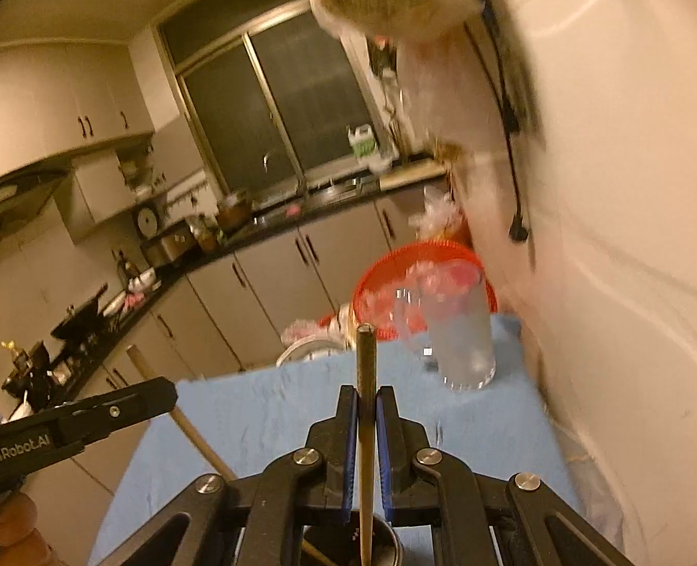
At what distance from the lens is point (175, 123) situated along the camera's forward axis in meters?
1.713

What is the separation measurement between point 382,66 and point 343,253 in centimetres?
108.1

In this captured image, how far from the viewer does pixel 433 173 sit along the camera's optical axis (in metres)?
1.216

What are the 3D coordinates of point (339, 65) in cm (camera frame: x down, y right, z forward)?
(-133.2, -6.8, 161.2)

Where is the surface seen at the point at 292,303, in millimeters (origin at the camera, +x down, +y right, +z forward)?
(107, -290, 1636)

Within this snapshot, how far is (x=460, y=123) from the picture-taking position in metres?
0.457

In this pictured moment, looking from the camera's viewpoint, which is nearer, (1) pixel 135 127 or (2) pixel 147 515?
(2) pixel 147 515

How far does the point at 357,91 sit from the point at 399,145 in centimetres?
44.9

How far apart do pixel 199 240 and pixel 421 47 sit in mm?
1520

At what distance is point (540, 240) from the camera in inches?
18.29

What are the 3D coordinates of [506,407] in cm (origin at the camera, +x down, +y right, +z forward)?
(14.8, 19.1, 32.9)

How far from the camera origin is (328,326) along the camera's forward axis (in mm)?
961

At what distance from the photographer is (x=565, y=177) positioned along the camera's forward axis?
316mm

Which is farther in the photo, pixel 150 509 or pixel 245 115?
pixel 245 115

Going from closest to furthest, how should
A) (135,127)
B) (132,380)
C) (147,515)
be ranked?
(147,515), (132,380), (135,127)

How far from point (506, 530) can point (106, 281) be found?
84.22 inches

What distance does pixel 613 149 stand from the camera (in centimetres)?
19.7

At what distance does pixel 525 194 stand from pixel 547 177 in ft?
0.375

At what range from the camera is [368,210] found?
1.360m

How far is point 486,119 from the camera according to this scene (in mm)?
429

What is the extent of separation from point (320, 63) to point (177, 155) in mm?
1099

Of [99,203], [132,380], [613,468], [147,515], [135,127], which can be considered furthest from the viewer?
[135,127]

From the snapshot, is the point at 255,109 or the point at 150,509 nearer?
the point at 150,509
